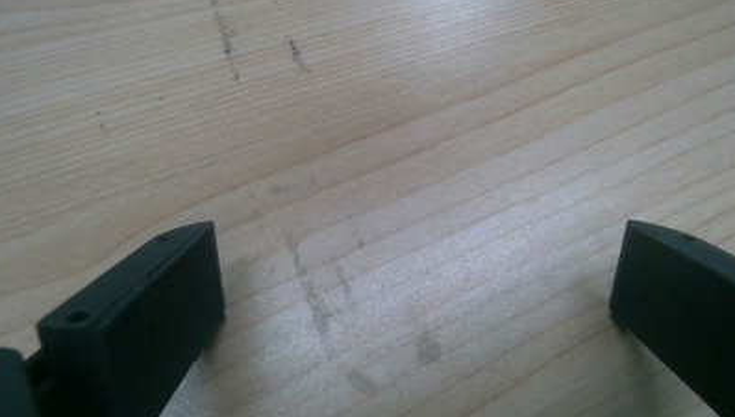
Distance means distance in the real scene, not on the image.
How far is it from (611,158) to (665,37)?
60mm

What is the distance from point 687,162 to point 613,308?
58mm

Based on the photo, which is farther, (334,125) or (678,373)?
(334,125)

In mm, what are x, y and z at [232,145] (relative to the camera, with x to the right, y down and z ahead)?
(-42, -20, 126)

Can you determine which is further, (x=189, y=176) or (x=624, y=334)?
(x=189, y=176)

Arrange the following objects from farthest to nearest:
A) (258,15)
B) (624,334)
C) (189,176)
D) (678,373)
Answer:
(258,15) → (189,176) → (624,334) → (678,373)

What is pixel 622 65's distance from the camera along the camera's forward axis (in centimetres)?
13.8

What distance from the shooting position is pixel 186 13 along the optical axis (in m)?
0.150

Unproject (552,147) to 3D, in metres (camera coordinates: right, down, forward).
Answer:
(0.058, -0.019, 0.125)

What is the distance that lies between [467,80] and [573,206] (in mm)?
54

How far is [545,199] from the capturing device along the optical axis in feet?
0.385

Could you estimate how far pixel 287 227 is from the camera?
0.114 meters

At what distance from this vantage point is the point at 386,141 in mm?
126

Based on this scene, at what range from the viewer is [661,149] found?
124 millimetres

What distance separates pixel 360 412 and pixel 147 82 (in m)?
0.123

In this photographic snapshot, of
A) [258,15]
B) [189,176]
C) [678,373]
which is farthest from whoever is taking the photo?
[258,15]

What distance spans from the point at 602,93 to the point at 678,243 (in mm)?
78

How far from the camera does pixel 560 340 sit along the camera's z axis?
10.1 cm

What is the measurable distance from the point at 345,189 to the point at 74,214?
0.256 ft

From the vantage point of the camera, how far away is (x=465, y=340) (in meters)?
0.101

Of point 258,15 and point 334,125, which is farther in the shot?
point 258,15

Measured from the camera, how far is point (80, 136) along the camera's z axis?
0.128 m

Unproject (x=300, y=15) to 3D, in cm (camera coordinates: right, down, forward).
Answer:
(-2.4, -7.1, 14.9)
